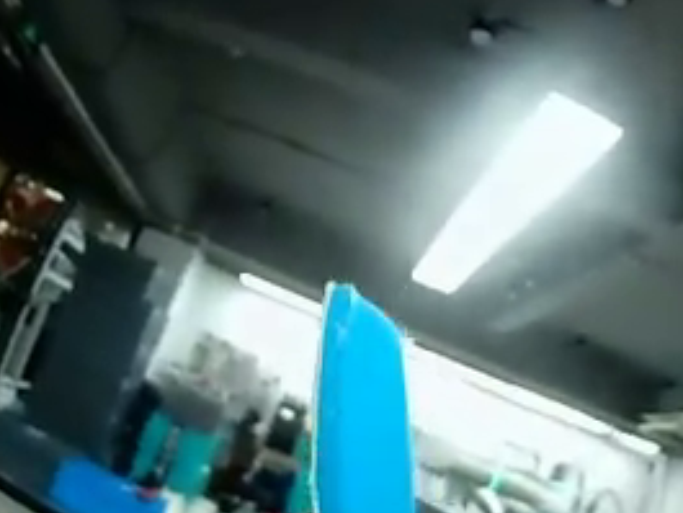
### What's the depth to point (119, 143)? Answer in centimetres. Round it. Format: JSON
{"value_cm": 417}

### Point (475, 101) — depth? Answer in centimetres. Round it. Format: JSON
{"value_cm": 274}

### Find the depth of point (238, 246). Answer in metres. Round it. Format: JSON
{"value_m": 4.92}

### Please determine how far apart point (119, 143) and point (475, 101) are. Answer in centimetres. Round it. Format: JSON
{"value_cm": 289}

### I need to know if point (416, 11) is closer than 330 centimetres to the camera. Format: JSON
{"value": true}

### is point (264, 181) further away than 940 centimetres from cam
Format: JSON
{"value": false}

